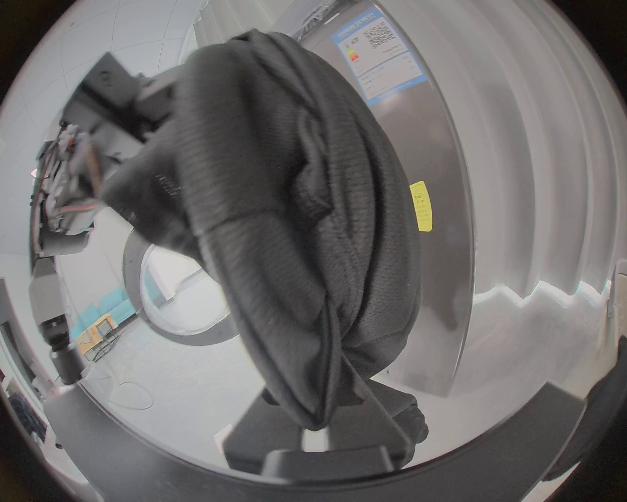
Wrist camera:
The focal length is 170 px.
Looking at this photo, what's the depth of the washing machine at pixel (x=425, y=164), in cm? 13.9 centimeters.
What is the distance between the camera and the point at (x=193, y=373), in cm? 61.4 centimeters.
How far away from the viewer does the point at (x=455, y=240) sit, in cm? 15.1 centimeters.
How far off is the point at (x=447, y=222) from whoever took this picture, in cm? 14.9 centimeters.
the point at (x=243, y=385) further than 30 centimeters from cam Yes.
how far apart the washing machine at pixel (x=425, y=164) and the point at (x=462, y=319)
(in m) 0.207 meters.
